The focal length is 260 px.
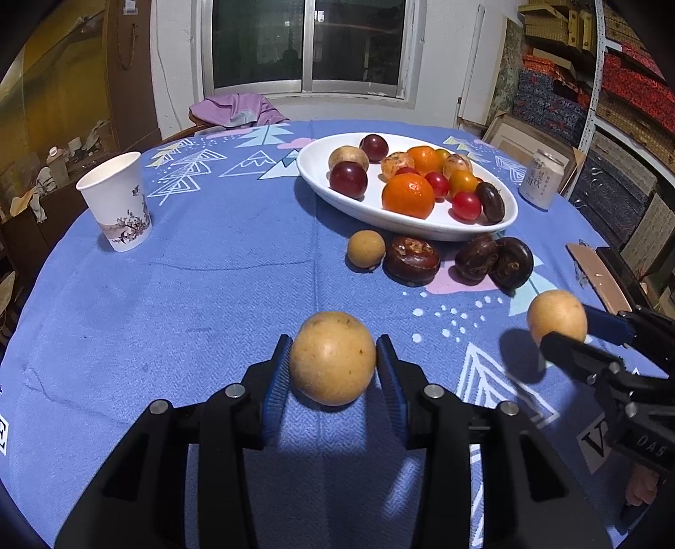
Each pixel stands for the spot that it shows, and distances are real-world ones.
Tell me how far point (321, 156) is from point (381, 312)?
21.8 centimetres

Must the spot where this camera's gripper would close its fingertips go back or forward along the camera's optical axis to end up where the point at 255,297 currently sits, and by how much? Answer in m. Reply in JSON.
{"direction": "forward", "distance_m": 0.039}

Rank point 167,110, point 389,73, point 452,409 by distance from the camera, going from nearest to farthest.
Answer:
point 452,409
point 167,110
point 389,73

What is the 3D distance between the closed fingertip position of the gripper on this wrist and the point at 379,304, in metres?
0.054

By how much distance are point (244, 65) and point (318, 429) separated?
5.092 feet

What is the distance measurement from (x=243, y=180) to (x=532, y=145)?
140.3cm

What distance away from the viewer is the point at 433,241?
22.2cm

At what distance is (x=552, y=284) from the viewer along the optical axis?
194 millimetres

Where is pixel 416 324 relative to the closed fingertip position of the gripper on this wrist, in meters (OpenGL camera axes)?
(0.054, 0.005, -0.030)

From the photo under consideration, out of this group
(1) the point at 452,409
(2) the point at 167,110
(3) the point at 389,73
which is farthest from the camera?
(3) the point at 389,73

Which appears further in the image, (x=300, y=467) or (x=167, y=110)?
(x=167, y=110)

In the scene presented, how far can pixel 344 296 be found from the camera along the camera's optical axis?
175mm

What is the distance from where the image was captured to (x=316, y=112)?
3.725 feet

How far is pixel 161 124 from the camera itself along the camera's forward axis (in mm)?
956

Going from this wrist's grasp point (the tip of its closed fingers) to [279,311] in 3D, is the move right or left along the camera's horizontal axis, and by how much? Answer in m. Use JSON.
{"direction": "left", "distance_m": 0.034}

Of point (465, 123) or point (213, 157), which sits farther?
point (465, 123)

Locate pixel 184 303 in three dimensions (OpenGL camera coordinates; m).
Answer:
(-0.105, -0.017, -0.161)

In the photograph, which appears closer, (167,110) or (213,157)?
(213,157)

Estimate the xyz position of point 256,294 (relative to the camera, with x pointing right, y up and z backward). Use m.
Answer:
(-0.052, -0.011, -0.171)

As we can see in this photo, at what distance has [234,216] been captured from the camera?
0.778 ft

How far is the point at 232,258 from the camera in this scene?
195 millimetres

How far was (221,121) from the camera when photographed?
0.840 meters

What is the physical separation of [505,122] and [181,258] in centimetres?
165.7

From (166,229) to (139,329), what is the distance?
122 mm

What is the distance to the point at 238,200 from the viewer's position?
10.21 inches

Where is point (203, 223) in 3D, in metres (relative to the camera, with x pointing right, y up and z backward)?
(-0.127, 0.054, -0.228)

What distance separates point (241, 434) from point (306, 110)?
139.4 cm
